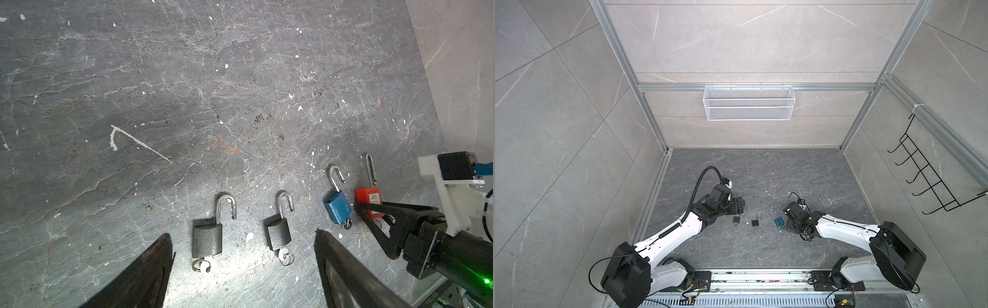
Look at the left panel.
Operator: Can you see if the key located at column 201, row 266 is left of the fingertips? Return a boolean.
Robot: true
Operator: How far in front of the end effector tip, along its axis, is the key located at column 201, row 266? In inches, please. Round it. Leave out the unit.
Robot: 2
